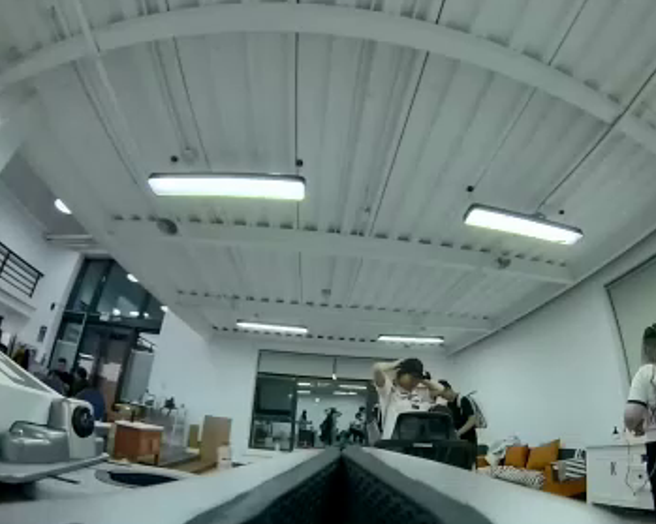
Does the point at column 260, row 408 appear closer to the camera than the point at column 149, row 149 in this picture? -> No
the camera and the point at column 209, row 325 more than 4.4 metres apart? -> Yes
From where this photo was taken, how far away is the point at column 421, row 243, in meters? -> 2.95 metres
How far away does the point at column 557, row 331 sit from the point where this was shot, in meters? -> 3.19 metres
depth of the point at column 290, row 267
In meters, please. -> 3.66 metres
